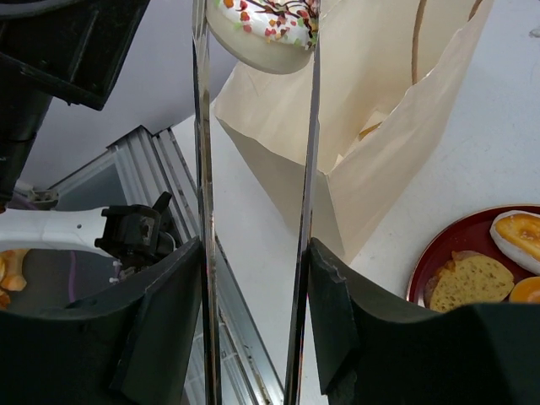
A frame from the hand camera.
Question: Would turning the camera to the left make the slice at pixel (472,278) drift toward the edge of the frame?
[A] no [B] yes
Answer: [B] yes

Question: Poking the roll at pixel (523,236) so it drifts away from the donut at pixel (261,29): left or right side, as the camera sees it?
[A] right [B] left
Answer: [B] left

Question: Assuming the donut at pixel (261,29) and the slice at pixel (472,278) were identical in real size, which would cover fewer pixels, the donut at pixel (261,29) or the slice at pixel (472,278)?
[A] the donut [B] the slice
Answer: [B] the slice

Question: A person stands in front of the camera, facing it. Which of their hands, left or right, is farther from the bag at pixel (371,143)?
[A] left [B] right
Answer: [B] right

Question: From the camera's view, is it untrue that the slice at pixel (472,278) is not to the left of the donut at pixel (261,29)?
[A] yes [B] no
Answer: [B] no

